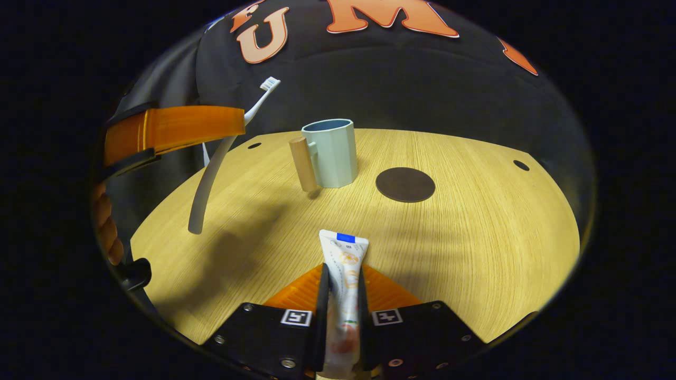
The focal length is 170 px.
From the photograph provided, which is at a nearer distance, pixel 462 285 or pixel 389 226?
pixel 462 285

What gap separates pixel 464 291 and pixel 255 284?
8.78 inches

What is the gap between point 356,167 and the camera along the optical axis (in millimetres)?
280

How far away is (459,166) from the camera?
0.271m

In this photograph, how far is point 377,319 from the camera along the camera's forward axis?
0.063 metres

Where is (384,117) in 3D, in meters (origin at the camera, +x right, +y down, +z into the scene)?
(0.149, -0.314, 0.463)

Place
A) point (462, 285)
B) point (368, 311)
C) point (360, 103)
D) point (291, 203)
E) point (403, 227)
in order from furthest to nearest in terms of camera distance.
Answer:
point (360, 103) → point (291, 203) → point (403, 227) → point (462, 285) → point (368, 311)

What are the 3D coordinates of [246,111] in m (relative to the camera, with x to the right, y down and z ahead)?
(-0.394, -0.473, 0.583)

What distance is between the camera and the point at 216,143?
650mm

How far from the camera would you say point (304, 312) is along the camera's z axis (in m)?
0.071

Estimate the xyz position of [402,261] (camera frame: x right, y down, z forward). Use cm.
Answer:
(6.8, 6.4, 16.2)

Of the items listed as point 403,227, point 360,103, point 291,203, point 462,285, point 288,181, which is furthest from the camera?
point 360,103

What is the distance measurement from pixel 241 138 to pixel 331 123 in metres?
0.628

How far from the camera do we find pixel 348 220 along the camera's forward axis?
0.220m

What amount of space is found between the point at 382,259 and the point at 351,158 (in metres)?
0.174

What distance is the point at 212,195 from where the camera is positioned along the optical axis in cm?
34.3

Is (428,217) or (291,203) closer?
(428,217)

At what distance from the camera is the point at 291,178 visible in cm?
32.9

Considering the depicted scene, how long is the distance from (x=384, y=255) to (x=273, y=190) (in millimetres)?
232

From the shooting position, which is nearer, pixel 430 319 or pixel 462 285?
pixel 430 319

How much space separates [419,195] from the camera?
0.763 feet

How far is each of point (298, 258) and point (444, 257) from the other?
162 mm

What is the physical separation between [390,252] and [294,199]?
0.171m
